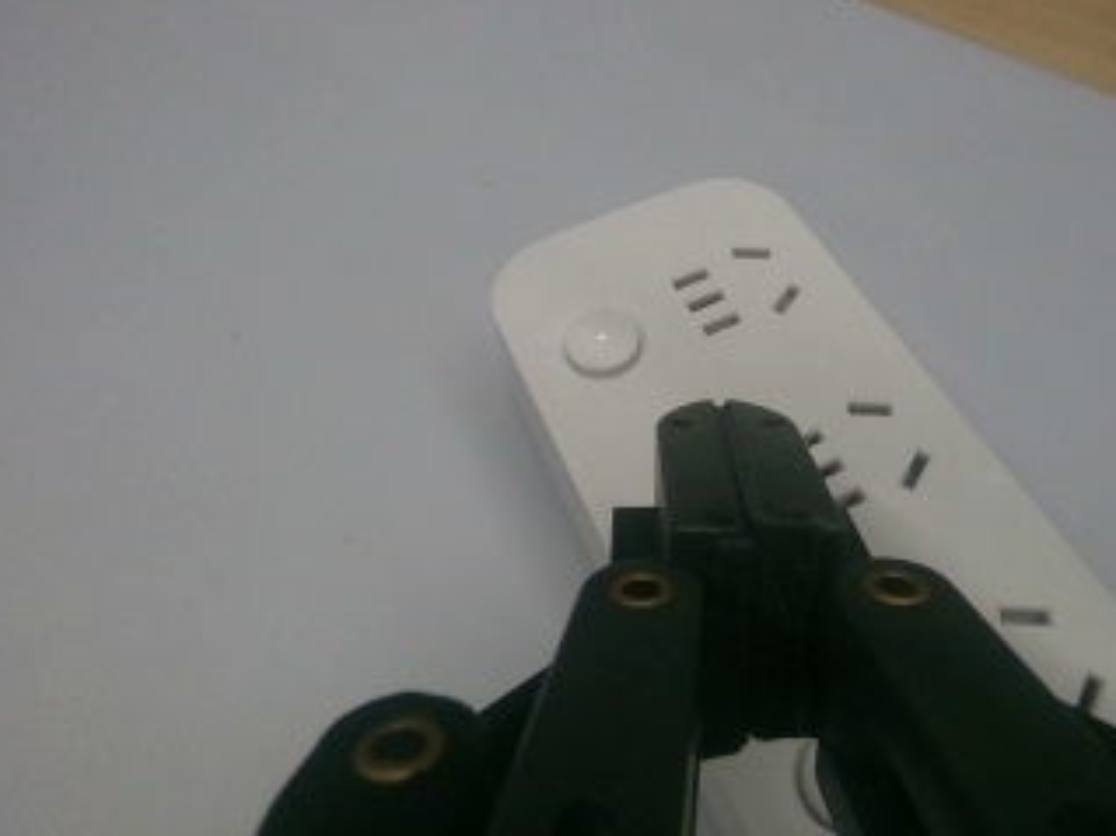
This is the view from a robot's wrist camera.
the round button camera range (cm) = 15
